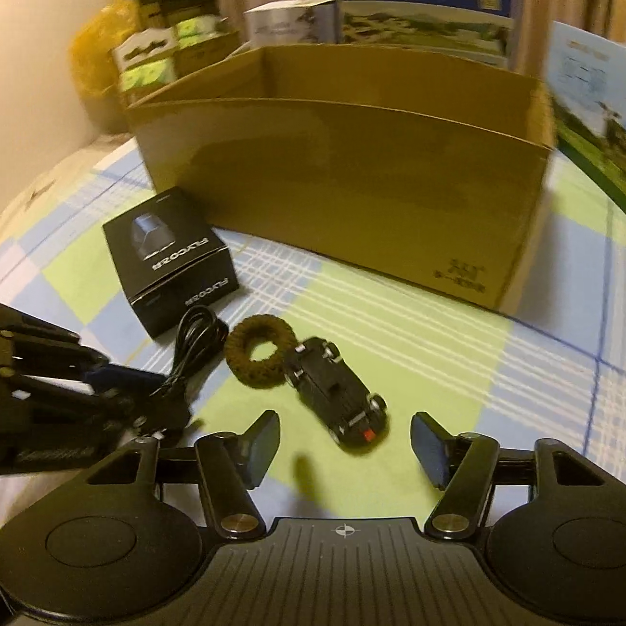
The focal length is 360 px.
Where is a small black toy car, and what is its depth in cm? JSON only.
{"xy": [327, 385], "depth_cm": 19.2}
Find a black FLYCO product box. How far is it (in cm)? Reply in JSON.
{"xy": [172, 264], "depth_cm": 22.1}
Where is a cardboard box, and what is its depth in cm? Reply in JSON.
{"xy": [402, 163], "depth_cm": 18.5}
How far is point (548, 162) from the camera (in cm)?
14.5
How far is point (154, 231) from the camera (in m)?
0.245
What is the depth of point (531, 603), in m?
0.035
